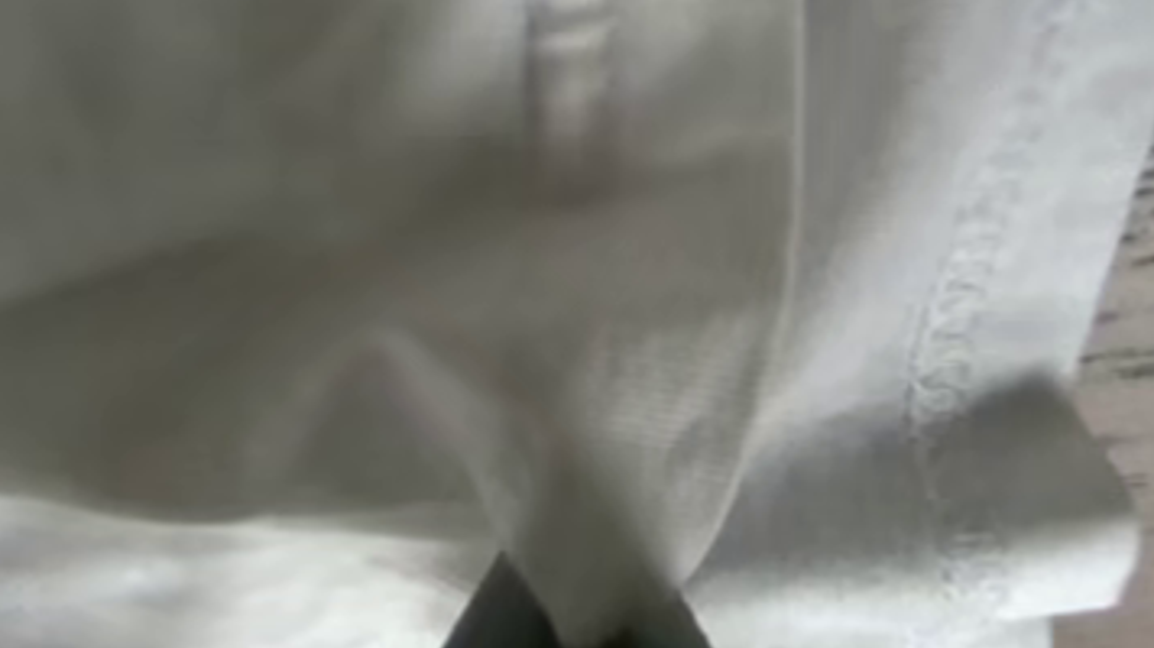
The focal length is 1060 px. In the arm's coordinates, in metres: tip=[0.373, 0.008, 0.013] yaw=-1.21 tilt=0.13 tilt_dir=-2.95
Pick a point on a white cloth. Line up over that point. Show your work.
White cloth: pixel (361, 72)
Spot straight below the gripper: (579, 477)
Error right in the image ≈ -0.019 m
Error up in the image ≈ 0.039 m
Image right, in the arm's axes = (cos(yaw), sin(yaw)) = (cos(-1.21), sin(-1.21)) = (0.353, -0.936)
Image up, in the arm's axes = (-sin(yaw), cos(yaw)) = (0.936, 0.353)
Move = error right × image right + error up × image up = -0.019 × (0.353, -0.936) + 0.039 × (0.936, 0.353) = (0.030, 0.032) m
Target = tip + move = (0.373, 0.008) + (0.030, 0.032) = (0.403, 0.040) m
Length of the move = √(0.030² + 0.032²) = 0.044 m
Lined up already (within 0.02 m)? 0.044 ≥ 0.02, so no
